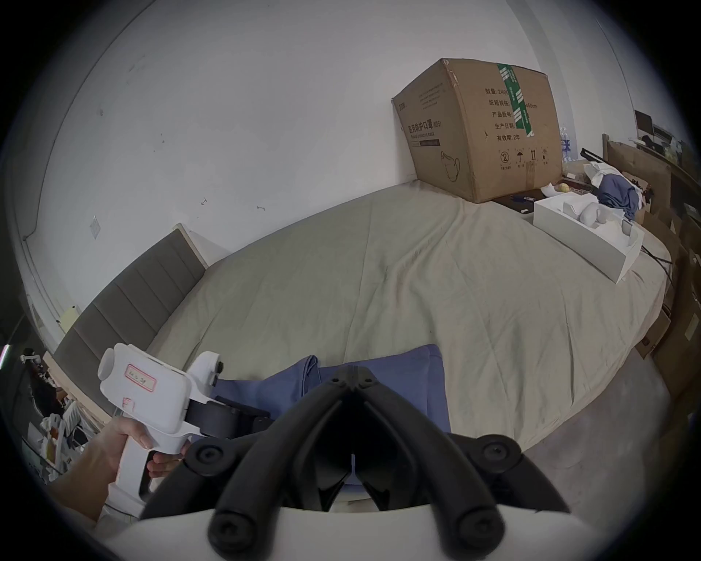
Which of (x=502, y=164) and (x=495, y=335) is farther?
(x=502, y=164)

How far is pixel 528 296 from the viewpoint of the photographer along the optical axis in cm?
25.7

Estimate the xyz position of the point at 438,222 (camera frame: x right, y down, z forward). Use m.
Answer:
(0.254, -0.167, 0.550)

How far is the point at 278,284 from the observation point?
23.13 inches

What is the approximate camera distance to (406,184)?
40.66 inches

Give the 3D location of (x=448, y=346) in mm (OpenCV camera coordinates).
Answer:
(136, 91, 257)

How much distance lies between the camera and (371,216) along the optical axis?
77.6 centimetres

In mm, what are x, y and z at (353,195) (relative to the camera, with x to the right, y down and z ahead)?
(17, -491, 1129)

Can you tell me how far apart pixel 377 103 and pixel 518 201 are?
877 mm

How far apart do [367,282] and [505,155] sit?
0.643m

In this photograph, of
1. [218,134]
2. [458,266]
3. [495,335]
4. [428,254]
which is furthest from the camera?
[218,134]

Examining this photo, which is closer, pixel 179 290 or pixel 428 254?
pixel 428 254

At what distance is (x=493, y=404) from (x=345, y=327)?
259 mm

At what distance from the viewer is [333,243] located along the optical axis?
677 mm

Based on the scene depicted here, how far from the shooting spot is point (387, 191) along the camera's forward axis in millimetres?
1025

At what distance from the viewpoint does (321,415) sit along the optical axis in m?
0.067

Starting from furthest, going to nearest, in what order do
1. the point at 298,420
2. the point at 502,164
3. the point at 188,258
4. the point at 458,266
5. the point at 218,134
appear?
1. the point at 188,258
2. the point at 218,134
3. the point at 502,164
4. the point at 458,266
5. the point at 298,420

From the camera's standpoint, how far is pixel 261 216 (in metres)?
1.147

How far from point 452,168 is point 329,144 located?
26.21 inches

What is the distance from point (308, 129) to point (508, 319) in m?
1.180

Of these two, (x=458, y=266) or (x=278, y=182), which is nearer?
(x=458, y=266)

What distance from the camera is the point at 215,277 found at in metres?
0.944

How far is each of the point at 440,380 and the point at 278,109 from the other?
1.297m
